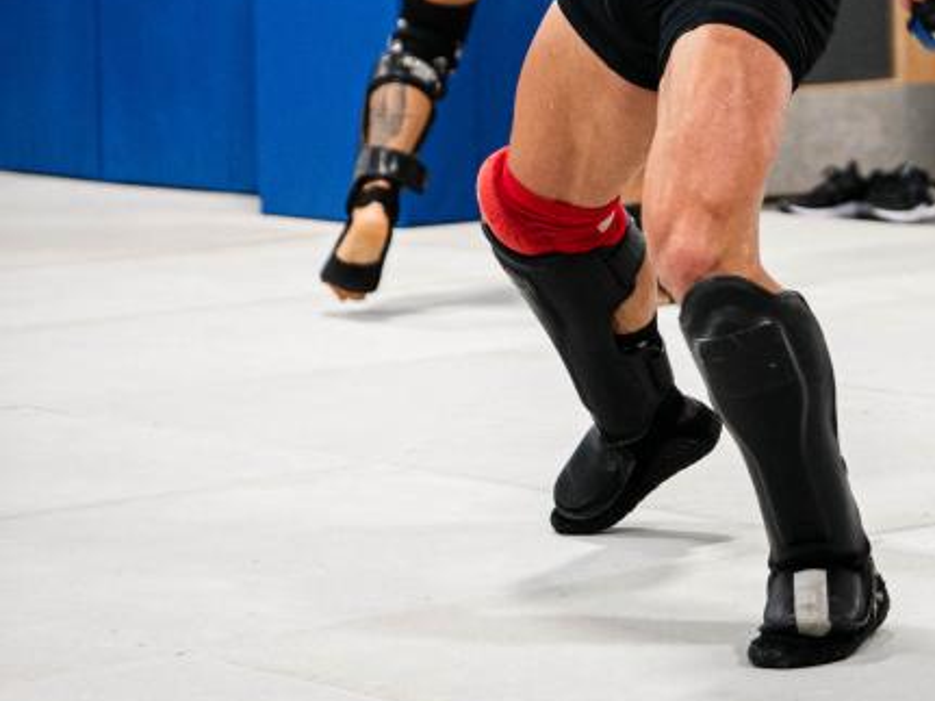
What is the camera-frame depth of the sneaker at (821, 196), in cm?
1832.4
